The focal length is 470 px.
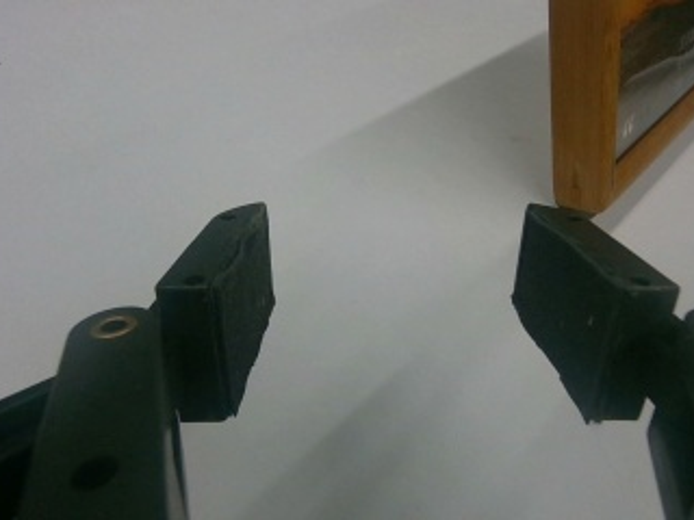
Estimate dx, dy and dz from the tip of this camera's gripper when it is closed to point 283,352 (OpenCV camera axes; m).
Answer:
(-0.030, 0.035, 0.048)

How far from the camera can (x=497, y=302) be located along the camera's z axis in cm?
17.3

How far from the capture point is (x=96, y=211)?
0.620ft

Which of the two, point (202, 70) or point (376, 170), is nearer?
point (376, 170)

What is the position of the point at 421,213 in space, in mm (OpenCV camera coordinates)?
(32, -20, 201)

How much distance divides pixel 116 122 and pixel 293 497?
0.188 meters

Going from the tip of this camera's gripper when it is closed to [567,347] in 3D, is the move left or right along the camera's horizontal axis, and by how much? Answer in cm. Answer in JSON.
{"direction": "right", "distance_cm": 3.3}

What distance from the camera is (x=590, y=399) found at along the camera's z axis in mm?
82

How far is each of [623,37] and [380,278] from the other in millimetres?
131

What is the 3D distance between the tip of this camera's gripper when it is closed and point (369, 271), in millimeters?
72

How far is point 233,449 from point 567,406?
0.104 meters

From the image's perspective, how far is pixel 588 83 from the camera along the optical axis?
0.172 meters

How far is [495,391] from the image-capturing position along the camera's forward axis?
150mm

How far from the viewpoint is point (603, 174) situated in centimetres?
18.8

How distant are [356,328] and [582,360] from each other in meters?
0.088

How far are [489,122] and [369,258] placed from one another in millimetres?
120

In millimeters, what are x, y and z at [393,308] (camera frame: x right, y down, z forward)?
(17, 17, 168)

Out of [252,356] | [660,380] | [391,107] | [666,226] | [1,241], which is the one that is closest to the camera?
[660,380]

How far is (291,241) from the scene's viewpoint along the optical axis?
0.186 m

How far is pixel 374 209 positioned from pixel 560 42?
95 mm

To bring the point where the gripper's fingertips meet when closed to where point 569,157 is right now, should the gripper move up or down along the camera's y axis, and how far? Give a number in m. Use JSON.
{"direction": "up", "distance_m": 0.039}

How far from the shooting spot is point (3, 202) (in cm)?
18.8

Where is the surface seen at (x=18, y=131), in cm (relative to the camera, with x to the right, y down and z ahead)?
(-14.8, -5.8, 21.7)

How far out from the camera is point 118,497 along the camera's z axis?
4.9 cm

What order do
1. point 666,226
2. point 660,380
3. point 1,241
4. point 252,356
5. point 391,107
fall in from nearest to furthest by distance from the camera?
point 660,380 < point 252,356 < point 1,241 < point 666,226 < point 391,107

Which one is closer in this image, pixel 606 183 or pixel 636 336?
pixel 636 336

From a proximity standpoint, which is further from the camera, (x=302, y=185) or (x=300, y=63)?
(x=300, y=63)
